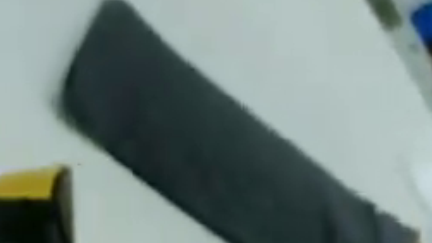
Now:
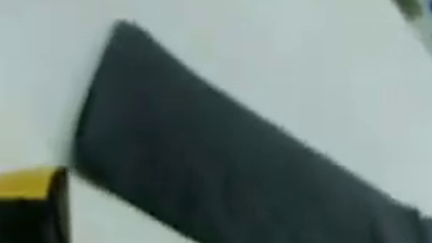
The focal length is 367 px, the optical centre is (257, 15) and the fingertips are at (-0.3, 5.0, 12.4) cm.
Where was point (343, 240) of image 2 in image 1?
[295, 218]
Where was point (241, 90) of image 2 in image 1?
[218, 73]
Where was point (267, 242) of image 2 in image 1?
[226, 208]
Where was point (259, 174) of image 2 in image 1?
[223, 147]
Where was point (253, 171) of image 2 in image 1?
[219, 143]
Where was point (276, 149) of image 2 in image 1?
[241, 127]
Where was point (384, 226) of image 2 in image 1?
[338, 212]
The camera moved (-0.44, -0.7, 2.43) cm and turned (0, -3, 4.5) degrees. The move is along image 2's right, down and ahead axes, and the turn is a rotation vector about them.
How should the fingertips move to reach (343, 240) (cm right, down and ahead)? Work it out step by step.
In image 1: (295, 218)
Lens distortion: too large to triangulate
Depth by eye ≈ 20.1 cm
Right of the camera ≈ 5.6 cm
Down from the camera ≈ 14.6 cm
From the fingertips = (right, down, depth) - fingertips = (5.6, 14.6, 20.1) - (-0.3, 5.0, 12.4) = (5.9, 9.6, 7.7) cm
Between the fingers? no
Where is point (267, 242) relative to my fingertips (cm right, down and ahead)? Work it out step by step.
In image 1: (226, 208)
Lens distortion: too large to triangulate
Depth by eye ≈ 16.0 cm
Right of the camera ≈ 0.5 cm
Down from the camera ≈ 11.4 cm
From the fingertips = (right, down, depth) - fingertips = (0.5, 11.4, 16.0) - (-0.3, 5.0, 12.4) = (0.8, 6.4, 3.6) cm
Between the fingers? no
